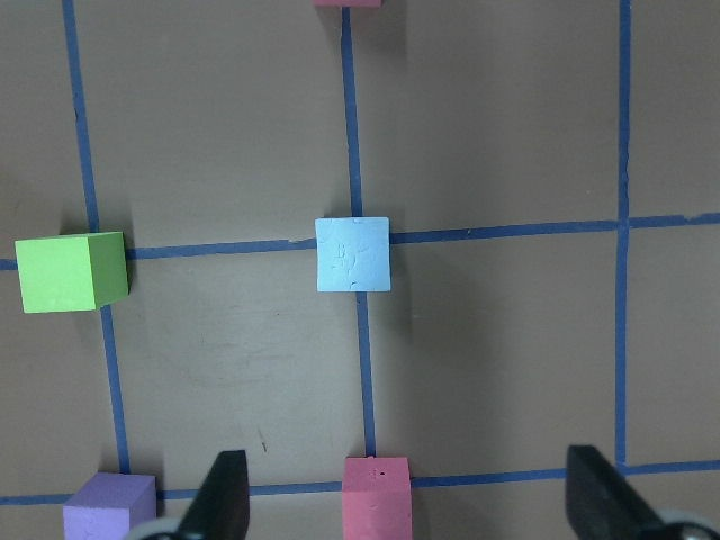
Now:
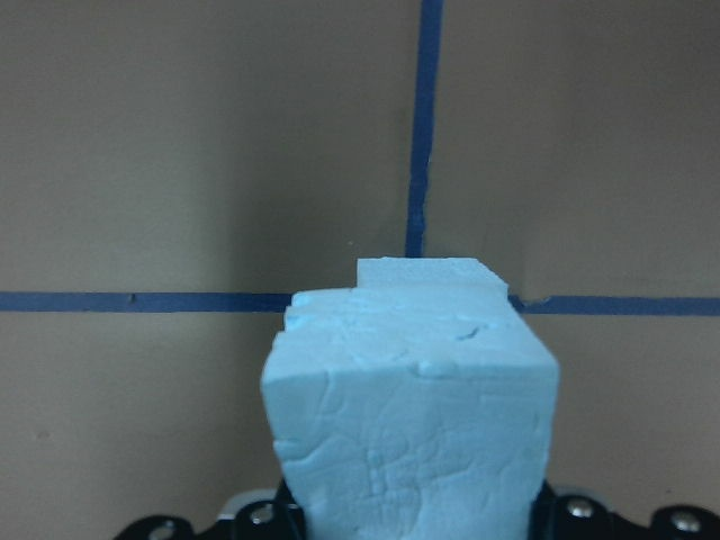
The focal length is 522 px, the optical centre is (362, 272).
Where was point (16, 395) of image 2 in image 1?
[401, 293]
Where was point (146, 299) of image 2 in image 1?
[475, 232]
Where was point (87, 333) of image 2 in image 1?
[442, 254]
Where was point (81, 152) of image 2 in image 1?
[443, 154]
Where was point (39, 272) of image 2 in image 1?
[418, 221]
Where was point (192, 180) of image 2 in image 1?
[501, 164]
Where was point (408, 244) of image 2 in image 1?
[619, 190]
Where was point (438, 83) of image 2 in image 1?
[630, 102]
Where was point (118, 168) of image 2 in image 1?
[462, 161]
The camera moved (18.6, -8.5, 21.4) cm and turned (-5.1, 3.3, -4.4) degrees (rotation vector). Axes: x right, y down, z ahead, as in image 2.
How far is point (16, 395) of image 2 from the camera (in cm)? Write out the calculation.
Same point in image 1: (401, 293)
Lens distortion: small
Without the rotation = (401, 293) rotated by (5.1, -3.3, 4.4) degrees = (371, 248)
Parallax in x = 371 - 16 = 355 px
Pixels from centre = 371 - 362 = 9 px
Depth = (focal length · move right - pixels from centre · move ahead) / parallax = (522 · 18.6 - 9 · 21.4) / 355 = (9709.2 - 192.6) / 355 = 9516.6 / 355 = 26.8 cm
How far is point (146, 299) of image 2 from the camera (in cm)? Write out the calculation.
Same point in image 1: (475, 232)
Lens distortion: small
Without the rotation = (475, 232) rotated by (5.1, -3.3, 4.4) degrees = (449, 193)
Parallax in x = 449 - 146 = 303 px
Pixels from centre = 449 - 362 = 87 px
Depth = (focal length · move right - pixels from centre · move ahead) / parallax = (522 · 18.6 - 87 · 21.4) / 303 = (9709.2 - 1861.8) / 303 = 7847.4 / 303 = 25.9 cm
